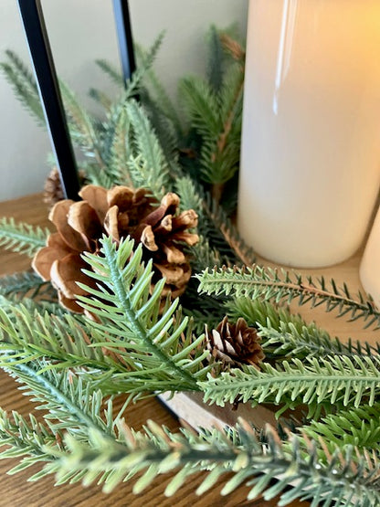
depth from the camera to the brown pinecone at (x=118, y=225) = 30 cm
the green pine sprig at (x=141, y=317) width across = 3 cm
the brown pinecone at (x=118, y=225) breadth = 7 cm
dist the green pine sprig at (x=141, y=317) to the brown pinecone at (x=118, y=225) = 8 cm
